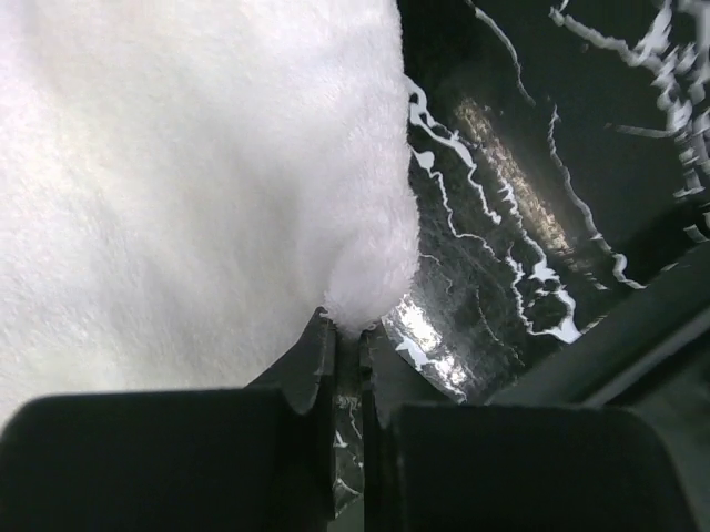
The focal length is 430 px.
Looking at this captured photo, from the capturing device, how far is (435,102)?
0.569ft

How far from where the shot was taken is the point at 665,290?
19.1 cm

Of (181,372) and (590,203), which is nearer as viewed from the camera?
(181,372)

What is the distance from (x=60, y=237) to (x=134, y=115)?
4.7 cm

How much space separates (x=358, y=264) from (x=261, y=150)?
5.5 centimetres

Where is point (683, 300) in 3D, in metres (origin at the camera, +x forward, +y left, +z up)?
(0.192, -0.147, -0.014)

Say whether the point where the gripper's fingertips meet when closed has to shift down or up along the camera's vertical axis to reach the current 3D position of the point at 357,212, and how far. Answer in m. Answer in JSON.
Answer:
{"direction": "up", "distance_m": 0.038}

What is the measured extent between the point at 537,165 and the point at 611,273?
0.191ft

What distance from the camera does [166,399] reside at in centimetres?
3.4

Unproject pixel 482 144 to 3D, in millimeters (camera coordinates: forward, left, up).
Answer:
(177, -51, 51)

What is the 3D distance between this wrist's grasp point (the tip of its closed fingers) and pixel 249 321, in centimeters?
3.6

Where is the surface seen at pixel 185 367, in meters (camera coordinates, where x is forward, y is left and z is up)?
(0.149, 0.059, -0.034)

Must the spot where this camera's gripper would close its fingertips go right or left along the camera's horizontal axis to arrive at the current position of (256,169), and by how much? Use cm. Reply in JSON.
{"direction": "left", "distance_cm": 3.2}

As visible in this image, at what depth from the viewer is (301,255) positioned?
14.6 cm

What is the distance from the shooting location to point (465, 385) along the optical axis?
186mm

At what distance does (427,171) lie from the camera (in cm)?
17.6

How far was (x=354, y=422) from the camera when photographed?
18.3cm

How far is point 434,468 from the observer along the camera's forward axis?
0.039 metres

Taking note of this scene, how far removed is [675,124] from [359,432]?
0.620 ft

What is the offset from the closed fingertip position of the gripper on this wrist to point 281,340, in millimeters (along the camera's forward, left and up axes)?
(3, 25, -6)

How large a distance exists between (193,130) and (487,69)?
117mm

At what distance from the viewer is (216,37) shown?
14.4 cm

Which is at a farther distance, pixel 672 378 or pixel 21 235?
pixel 672 378

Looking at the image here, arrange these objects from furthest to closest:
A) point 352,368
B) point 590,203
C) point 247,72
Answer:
1. point 590,203
2. point 247,72
3. point 352,368

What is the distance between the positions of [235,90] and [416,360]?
12.5 centimetres

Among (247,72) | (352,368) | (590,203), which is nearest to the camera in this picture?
(352,368)

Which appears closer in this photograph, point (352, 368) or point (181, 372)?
point (352, 368)
